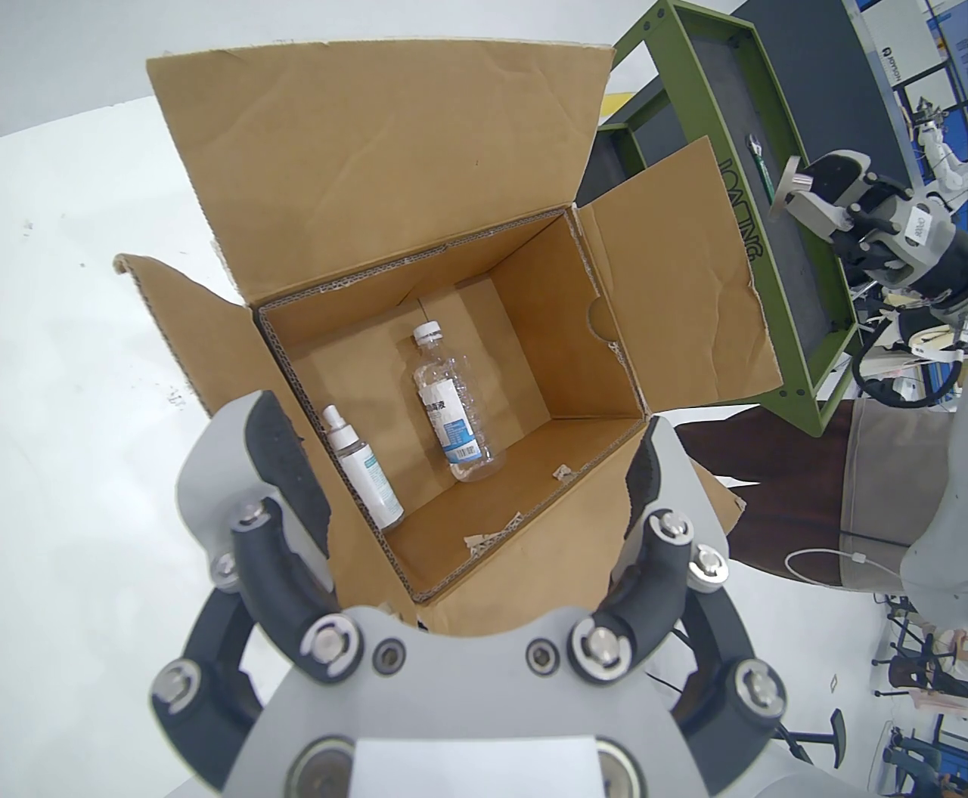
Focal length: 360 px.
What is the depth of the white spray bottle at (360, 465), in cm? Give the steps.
Physical size ≈ 13.8 cm
Opposite edges: (328, 405), (392, 525)
Size in the image = √((392 − 328)² + (525 − 405)²) = 136 px
Depth = focal length × physical size ÷ size in the image = 360 × 13.8 ÷ 136 = 36.5 cm
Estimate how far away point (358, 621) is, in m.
0.06
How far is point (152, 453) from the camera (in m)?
0.31
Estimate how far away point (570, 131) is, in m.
0.28
